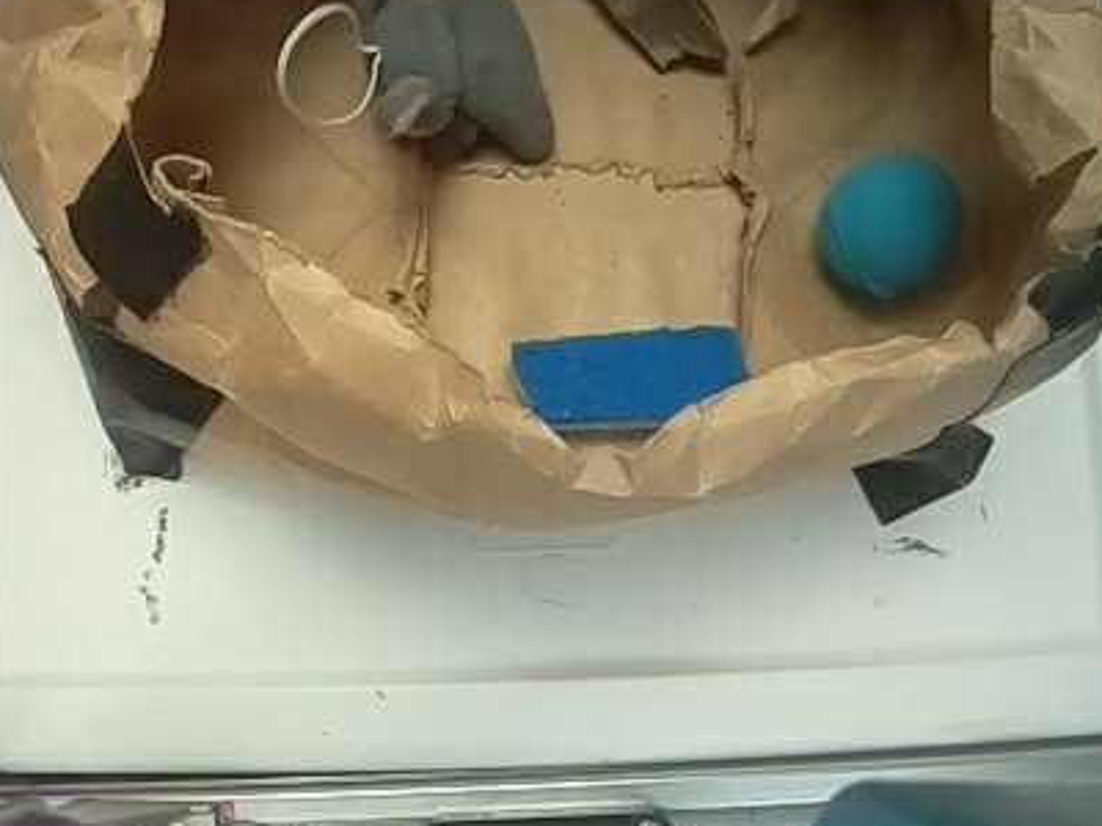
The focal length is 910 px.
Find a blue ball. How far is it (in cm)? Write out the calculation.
Location: (891, 221)
Endpoints: (892, 158), (892, 298)
Size in the image = 298 - 158 = 140 px
Real size ≈ 4.2 cm
Distance = focal length × real size / size in the image = 910 × 4.2 / 140 = 27.3 cm
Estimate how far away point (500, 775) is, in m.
0.28
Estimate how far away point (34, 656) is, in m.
0.28
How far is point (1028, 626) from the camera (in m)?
0.28
